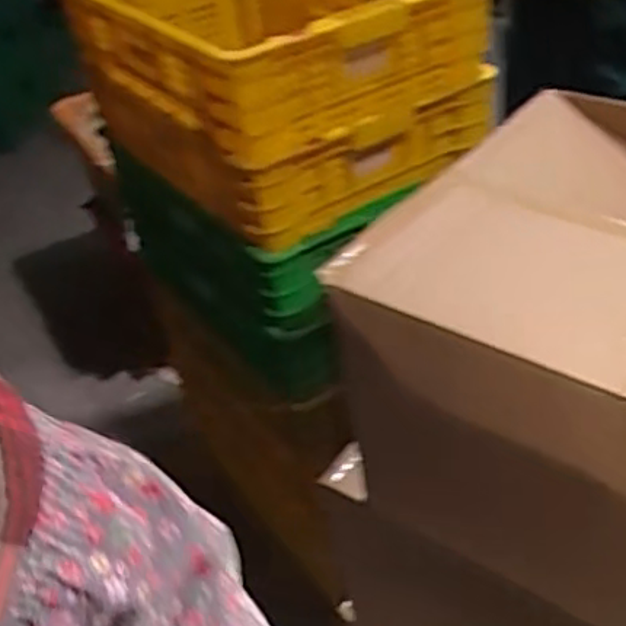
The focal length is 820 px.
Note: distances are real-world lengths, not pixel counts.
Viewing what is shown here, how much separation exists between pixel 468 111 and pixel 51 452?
916mm

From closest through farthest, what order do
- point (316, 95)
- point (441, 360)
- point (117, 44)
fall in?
point (441, 360) → point (316, 95) → point (117, 44)

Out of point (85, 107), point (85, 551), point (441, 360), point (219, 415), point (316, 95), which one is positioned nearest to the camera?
point (85, 551)

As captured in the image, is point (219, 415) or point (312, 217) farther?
point (219, 415)

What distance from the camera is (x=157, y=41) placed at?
3.301ft

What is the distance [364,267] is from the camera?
0.731 meters

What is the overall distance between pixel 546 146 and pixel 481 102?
27.3 centimetres

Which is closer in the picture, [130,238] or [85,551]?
[85,551]

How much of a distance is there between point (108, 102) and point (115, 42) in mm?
154

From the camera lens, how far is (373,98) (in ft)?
3.303

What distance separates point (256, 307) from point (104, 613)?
78.1cm

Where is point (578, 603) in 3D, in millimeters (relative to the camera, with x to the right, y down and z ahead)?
(246, 269, 735)

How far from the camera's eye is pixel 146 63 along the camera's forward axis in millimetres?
1077

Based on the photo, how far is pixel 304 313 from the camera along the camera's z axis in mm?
1071

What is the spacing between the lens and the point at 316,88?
968 millimetres

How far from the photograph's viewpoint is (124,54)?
111.9cm

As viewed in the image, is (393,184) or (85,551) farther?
(393,184)

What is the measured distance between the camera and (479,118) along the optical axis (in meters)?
1.130

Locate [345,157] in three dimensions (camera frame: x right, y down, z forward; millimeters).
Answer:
(42, -195, 1037)

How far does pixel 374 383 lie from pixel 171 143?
54.8 centimetres

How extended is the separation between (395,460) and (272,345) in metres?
0.402

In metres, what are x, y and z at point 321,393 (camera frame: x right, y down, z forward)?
(0.012, 0.115, 1.159)

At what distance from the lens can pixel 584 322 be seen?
25.90 inches
